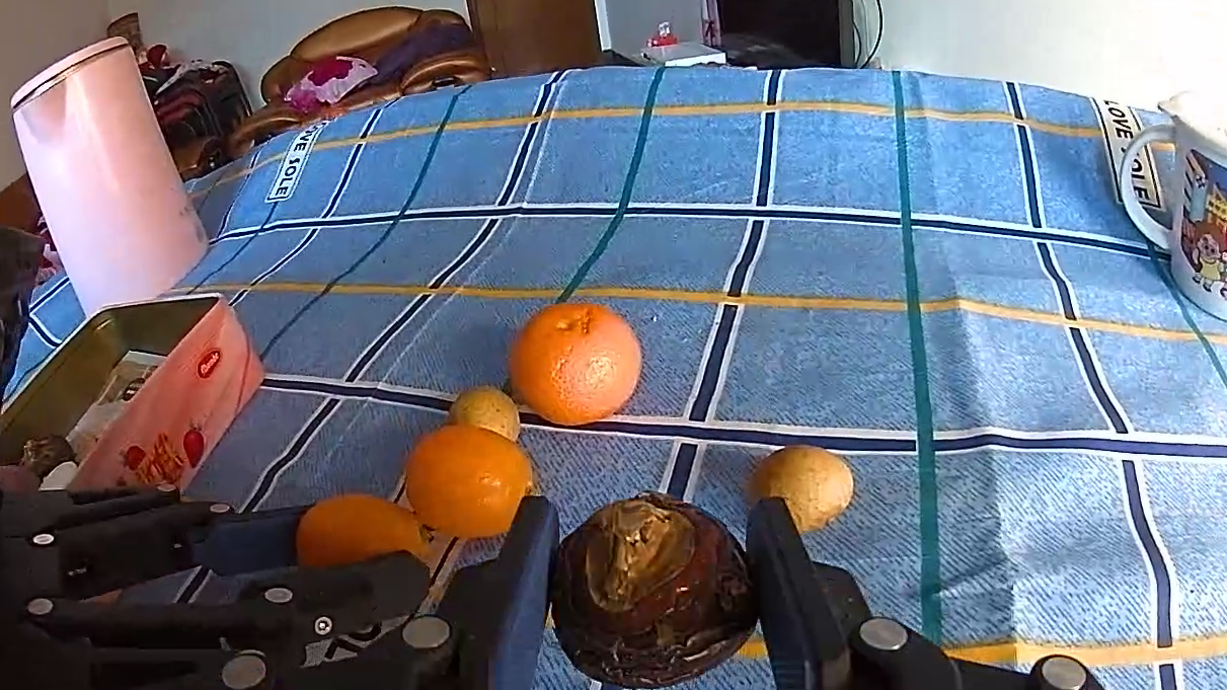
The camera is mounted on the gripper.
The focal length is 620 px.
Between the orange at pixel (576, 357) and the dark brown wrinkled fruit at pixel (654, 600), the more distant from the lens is the orange.
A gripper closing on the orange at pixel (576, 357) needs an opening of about 45 mm.
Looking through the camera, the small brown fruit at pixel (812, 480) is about 161 mm away.
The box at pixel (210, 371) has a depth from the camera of 232 mm.
